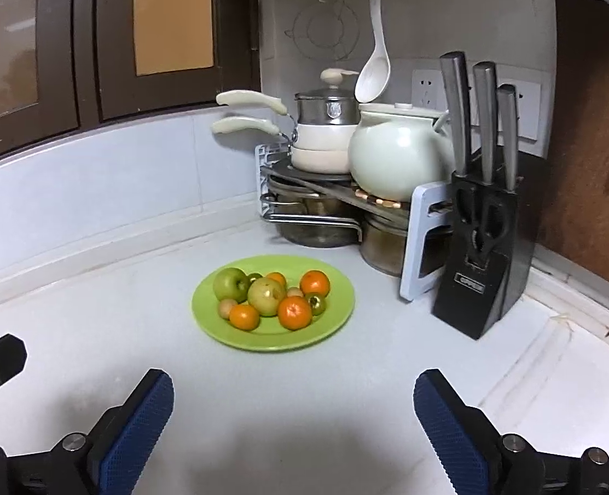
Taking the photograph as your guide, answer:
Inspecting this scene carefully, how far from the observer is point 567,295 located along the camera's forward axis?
410 mm

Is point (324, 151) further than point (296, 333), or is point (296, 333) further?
point (324, 151)

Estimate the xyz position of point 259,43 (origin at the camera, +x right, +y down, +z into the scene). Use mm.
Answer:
(-97, -463, 658)

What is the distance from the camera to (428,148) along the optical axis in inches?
15.72

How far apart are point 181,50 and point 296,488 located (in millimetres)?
759

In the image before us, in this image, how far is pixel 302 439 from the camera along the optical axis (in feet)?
0.90

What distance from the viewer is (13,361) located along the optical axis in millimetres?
101

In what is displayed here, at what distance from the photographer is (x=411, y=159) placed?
404mm

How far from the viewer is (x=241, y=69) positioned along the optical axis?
67.0 centimetres

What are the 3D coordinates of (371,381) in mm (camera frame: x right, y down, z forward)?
(73, 143, 337)

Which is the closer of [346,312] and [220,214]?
[346,312]

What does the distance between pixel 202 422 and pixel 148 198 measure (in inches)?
18.03

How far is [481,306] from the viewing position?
14.72 inches

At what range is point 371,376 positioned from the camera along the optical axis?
344 millimetres

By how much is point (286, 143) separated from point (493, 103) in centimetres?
48.7

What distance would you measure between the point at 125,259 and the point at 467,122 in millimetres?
611

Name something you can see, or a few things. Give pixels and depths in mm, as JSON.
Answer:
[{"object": "plate", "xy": [332, 322], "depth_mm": 400}, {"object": "black knife block", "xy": [481, 250], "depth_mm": 360}, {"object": "cream teapot", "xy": [397, 153], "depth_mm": 408}, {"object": "pot rack", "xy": [427, 239], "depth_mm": 426}]

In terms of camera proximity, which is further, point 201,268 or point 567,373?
point 201,268
